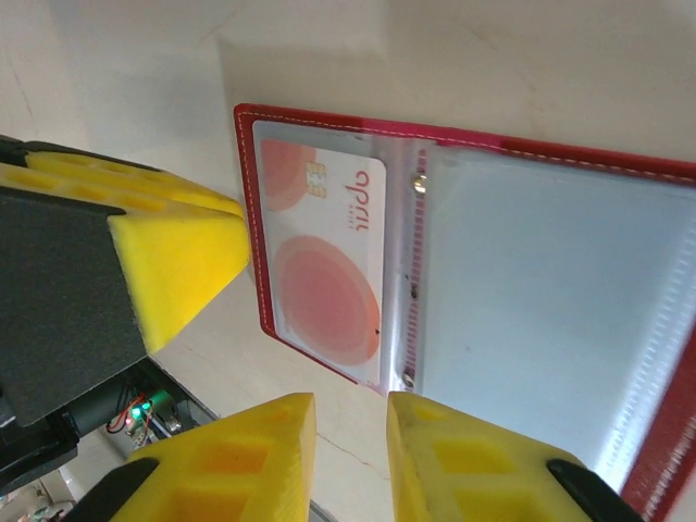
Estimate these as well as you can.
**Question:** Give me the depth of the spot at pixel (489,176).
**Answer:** Roughly 0.097 m

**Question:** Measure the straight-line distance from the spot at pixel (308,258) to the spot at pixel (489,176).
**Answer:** Roughly 0.079 m

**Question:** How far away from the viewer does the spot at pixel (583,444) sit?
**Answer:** Roughly 0.106 m

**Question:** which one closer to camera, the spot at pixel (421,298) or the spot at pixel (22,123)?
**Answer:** The spot at pixel (421,298)

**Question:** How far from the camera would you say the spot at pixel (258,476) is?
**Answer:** Roughly 0.060 m

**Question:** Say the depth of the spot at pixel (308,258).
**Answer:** Roughly 0.157 m

